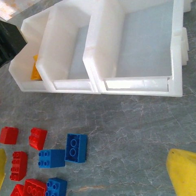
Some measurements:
(1) Is the gripper more to the left than the blue brick at pixel x=76, y=148 is? Return a boolean.
Solution: false
(2) Along the gripper's axis, how far is the blue brick at pixel x=76, y=148 ahead of the jaws? Tell me briefly.
Solution: 6 inches from the fingertips.
